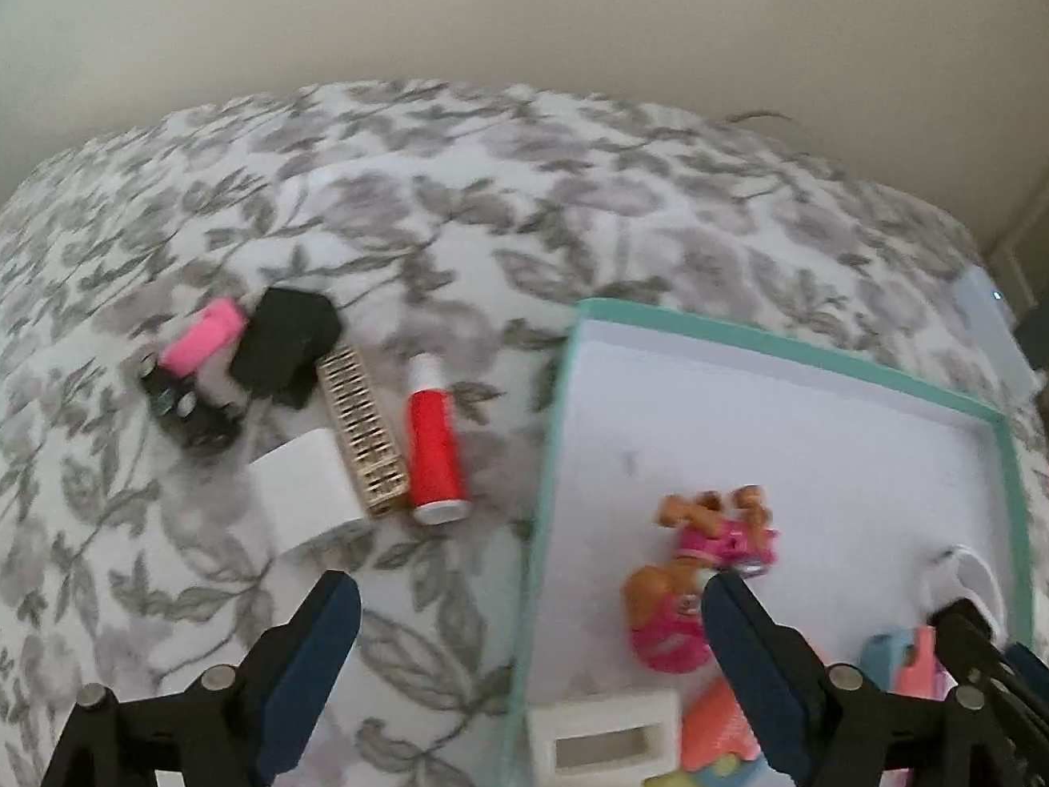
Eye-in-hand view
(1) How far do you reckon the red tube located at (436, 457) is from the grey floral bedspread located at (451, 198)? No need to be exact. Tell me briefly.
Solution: Roughly 7 inches.
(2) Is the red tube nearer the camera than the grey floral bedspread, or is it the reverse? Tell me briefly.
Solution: The red tube, it seems.
